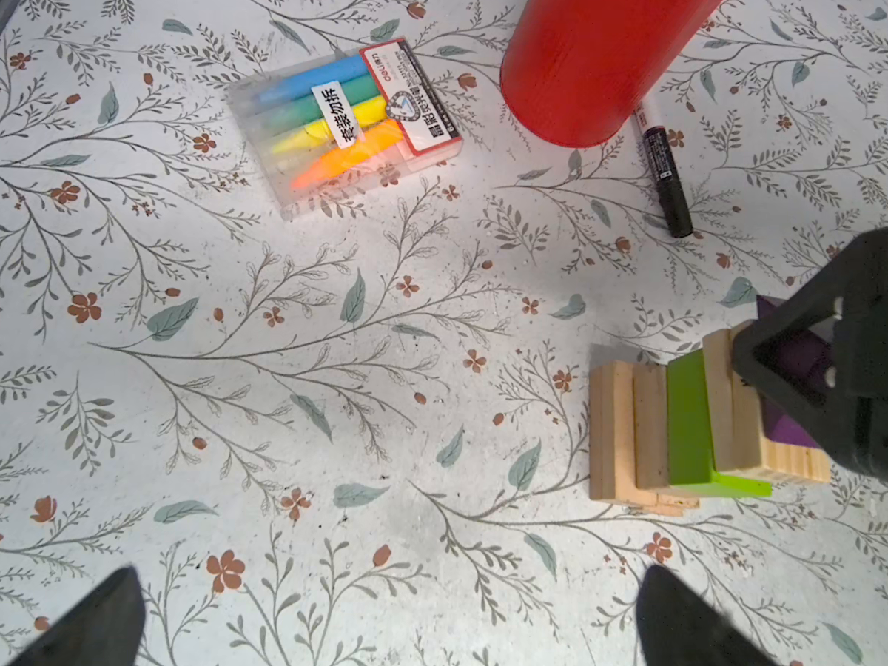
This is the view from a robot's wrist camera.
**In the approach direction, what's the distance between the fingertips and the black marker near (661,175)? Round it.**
31 centimeters

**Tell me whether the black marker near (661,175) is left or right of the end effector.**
right

